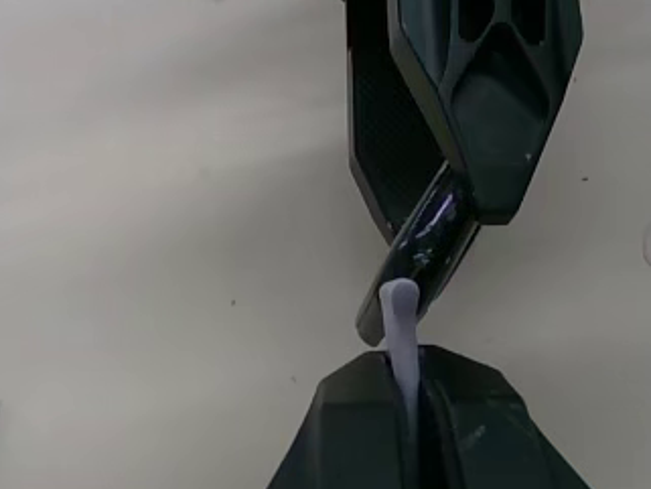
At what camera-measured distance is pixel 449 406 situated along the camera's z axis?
76 mm

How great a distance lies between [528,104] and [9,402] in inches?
7.08

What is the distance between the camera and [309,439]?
74mm

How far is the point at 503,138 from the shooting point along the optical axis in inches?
4.27

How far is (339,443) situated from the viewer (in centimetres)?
7.1

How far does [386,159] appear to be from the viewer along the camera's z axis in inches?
6.22

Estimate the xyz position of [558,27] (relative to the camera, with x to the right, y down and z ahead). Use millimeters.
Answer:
(33, -30, 114)

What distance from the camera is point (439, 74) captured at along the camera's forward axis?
4.21 inches

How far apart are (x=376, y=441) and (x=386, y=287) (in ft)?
0.10

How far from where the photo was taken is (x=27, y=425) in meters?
0.22

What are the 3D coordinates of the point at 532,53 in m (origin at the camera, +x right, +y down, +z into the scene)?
(0.028, -0.026, 0.110)

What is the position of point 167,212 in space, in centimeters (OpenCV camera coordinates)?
(-5.0, -1.0, 25.3)

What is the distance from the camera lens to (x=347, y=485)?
0.07m

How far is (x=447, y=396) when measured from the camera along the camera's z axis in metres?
0.08

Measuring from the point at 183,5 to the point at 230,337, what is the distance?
6.29 inches
